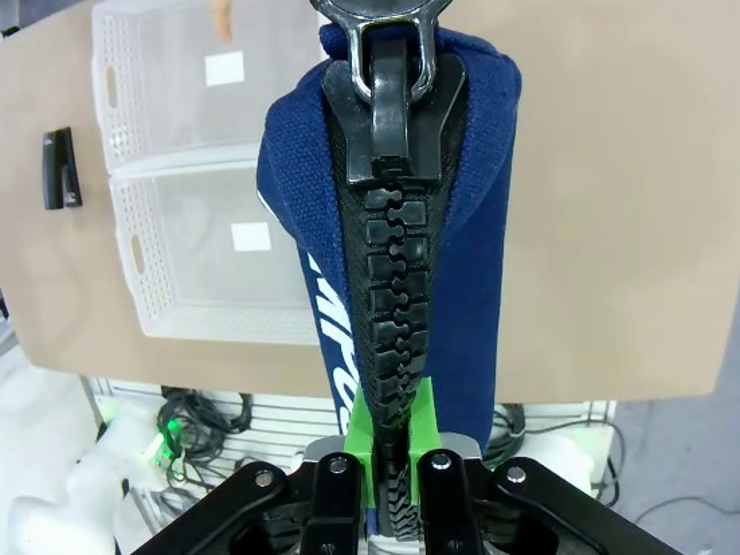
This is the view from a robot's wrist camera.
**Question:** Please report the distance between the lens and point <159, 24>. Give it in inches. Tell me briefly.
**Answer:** About 20.2 inches.

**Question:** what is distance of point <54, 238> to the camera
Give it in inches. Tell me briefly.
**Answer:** 26.3 inches, roughly.

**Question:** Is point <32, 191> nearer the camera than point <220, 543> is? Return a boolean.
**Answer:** False

